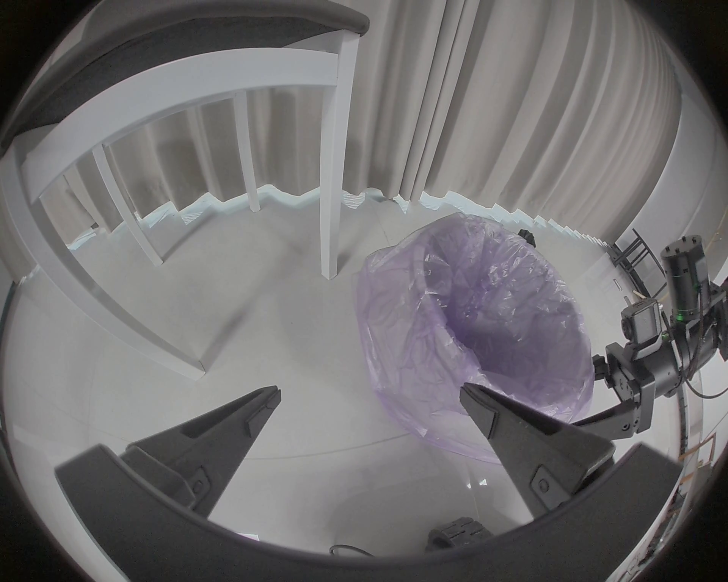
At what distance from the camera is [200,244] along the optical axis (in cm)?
44.3

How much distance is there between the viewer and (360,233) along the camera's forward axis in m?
0.552

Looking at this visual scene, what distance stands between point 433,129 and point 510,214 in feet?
2.399

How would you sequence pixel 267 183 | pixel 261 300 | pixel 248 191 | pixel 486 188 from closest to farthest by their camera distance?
pixel 261 300 < pixel 248 191 < pixel 267 183 < pixel 486 188

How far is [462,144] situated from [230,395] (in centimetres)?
94.3

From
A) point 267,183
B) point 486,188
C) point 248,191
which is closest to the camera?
point 248,191

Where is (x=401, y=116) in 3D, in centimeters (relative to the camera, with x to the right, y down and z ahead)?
(10.6, -50.5, 44.1)

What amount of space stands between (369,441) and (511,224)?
3.541ft

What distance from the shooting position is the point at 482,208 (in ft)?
2.653

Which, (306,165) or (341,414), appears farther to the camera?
(306,165)

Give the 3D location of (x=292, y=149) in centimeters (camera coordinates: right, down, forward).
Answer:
(-21.0, -41.2, 47.1)

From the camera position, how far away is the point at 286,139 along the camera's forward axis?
45.1cm

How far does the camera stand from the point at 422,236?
17.9cm

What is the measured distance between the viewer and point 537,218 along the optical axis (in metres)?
0.938

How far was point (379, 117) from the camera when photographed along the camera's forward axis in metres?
0.473

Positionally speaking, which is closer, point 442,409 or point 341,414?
point 442,409

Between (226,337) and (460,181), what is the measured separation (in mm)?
972

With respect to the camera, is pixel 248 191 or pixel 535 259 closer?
pixel 535 259

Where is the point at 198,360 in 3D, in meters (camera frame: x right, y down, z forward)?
(-0.309, 0.129, 0.283)

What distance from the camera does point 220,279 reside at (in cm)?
39.0

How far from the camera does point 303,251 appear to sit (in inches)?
18.76

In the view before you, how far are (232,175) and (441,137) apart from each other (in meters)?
0.712

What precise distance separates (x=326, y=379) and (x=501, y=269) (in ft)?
1.067
